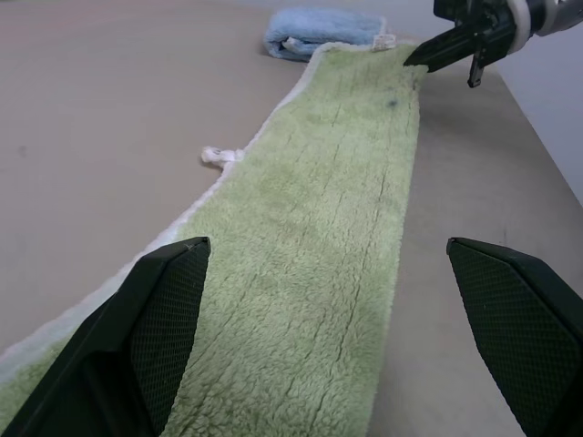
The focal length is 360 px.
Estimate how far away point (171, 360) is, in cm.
7.3
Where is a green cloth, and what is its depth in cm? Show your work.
Pixel: (302, 223)
Edge pixels: (182, 226), (398, 257)
Size in the image = √((398 - 182)² + (257 - 226)²) = 218 px
Physical size ≈ 11.4 cm
Depth = focal length × physical size / size in the image = 360 × 11.4 / 218 = 18.8 cm
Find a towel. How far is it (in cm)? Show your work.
Pixel: (298, 31)
Edge pixels: (265, 34), (381, 34)
Size in the image = 381 - 265 = 116 px
Physical size ≈ 13.8 cm
Depth = focal length × physical size / size in the image = 360 × 13.8 / 116 = 42.8 cm
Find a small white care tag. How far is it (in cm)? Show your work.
Pixel: (383, 41)
Edge pixels: (373, 42), (395, 42)
Size in the image = 395 - 373 = 22 px
Physical size ≈ 2.5 cm
Depth = focal length × physical size / size in the image = 360 × 2.5 / 22 = 40.9 cm
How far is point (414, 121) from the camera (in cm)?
30.5
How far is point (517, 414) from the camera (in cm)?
7.2
